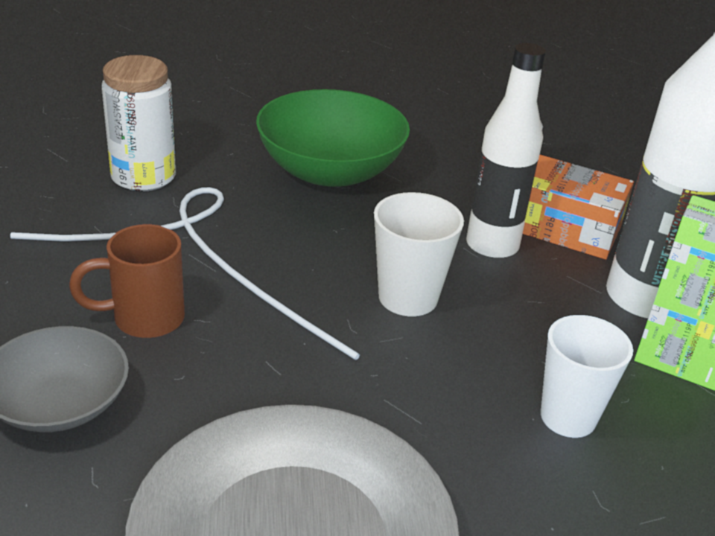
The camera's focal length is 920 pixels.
The z-distance from the camera to the mug seen at 139,286 is 83 cm.
The distance from the camera to the bottle seen at 509,160 is 94 cm.
As far as I can tell, the cup seen at 576,383 is 76 cm from the camera.
